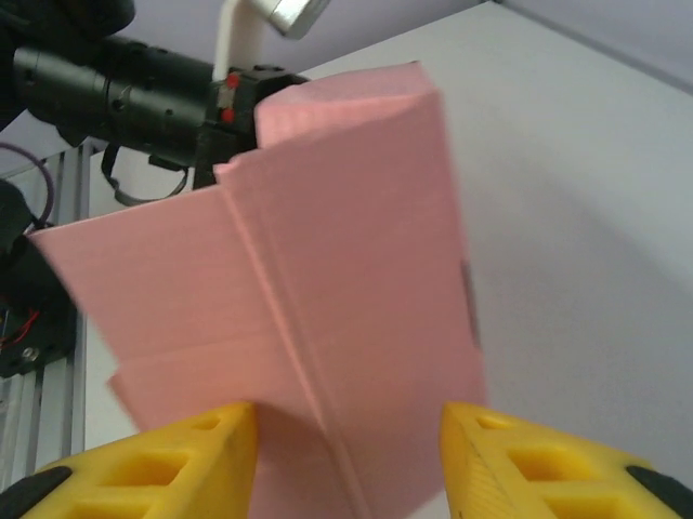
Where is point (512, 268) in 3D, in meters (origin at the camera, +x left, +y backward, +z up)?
(-0.143, -0.367, -0.009)

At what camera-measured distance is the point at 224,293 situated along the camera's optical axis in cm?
8.5

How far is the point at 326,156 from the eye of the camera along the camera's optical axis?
8.1cm

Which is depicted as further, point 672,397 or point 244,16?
point 672,397

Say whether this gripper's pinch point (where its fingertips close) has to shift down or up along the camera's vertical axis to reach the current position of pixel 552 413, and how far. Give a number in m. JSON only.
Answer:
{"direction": "down", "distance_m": 0.070}

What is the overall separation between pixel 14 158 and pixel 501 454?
0.793 meters

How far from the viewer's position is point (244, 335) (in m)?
0.089

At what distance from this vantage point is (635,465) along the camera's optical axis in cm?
6.5

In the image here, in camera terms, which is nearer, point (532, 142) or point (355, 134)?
point (355, 134)

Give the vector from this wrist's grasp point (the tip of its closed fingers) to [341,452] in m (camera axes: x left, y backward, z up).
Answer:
(0.003, -0.011, -0.013)

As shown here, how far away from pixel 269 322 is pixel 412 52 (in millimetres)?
656

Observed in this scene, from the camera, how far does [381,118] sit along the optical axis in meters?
0.084

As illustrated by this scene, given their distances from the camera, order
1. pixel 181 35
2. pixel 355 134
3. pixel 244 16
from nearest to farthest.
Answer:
1. pixel 355 134
2. pixel 244 16
3. pixel 181 35

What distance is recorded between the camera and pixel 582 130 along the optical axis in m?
0.458

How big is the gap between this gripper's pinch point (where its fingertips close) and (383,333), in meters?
0.020

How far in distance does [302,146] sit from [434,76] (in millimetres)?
576

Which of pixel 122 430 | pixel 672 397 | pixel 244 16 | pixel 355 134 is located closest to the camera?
pixel 355 134

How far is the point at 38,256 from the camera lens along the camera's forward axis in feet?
1.390

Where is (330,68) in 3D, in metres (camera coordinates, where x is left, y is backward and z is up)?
(0.028, -0.665, 0.301)

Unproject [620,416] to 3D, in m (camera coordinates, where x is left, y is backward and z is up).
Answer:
(-0.180, -0.277, -0.105)

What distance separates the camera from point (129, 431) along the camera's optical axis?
340 mm

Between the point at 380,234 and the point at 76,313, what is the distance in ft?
1.494

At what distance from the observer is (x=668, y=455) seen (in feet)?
0.848

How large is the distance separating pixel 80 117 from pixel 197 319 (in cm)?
19.1

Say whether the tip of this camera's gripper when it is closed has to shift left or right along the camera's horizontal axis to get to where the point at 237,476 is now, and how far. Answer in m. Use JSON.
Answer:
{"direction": "left", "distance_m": 0.022}

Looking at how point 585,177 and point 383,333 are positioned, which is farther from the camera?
point 585,177

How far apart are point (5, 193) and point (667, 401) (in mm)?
559
